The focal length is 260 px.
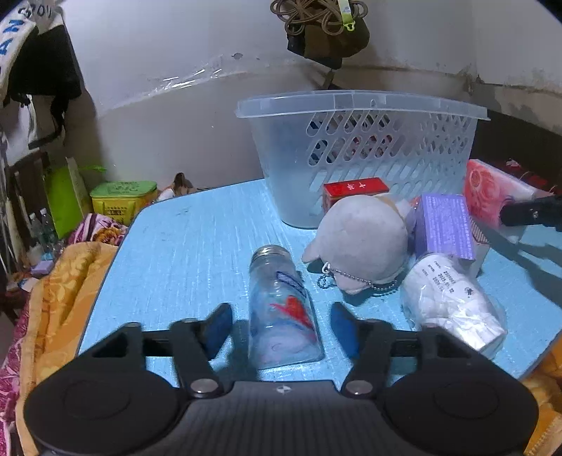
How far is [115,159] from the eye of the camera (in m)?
0.880

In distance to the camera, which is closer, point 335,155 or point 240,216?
point 335,155

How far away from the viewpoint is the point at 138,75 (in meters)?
0.730

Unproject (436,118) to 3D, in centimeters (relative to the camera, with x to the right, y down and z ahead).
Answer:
(14.8, -12.4, 19.5)

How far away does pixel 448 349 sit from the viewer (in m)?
0.076

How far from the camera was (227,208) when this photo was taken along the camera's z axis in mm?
323

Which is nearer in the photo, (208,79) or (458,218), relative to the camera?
(458,218)

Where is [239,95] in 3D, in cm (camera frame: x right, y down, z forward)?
(-15.4, -57.4, 85.0)

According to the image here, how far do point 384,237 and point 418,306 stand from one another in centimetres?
5.0

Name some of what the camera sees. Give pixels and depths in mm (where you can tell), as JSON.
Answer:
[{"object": "red box", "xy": [355, 188], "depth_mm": 211}, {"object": "bagged white roll", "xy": [453, 305], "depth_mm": 109}, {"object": "grey plush toy", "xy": [362, 242], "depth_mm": 160}, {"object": "blue table", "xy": [197, 253], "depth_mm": 247}, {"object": "clear plastic bottle", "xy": [281, 309]}, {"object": "purple box", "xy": [443, 225], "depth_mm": 157}]

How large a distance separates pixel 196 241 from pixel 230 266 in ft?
0.210

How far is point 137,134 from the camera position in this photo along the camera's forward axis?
33.58 inches

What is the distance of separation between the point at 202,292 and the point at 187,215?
152 mm

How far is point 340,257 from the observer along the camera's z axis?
0.170 metres

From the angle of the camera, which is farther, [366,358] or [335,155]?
[335,155]

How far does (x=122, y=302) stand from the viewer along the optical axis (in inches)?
7.69

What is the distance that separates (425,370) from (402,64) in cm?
122.3

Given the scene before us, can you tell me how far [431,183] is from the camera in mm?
249
